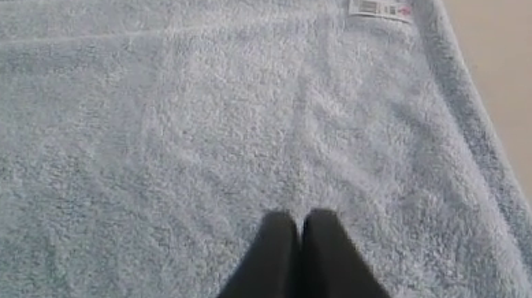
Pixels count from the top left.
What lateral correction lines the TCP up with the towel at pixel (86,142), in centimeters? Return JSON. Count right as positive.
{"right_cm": -11.9}

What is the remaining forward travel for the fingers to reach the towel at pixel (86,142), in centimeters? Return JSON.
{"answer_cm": 24.4}

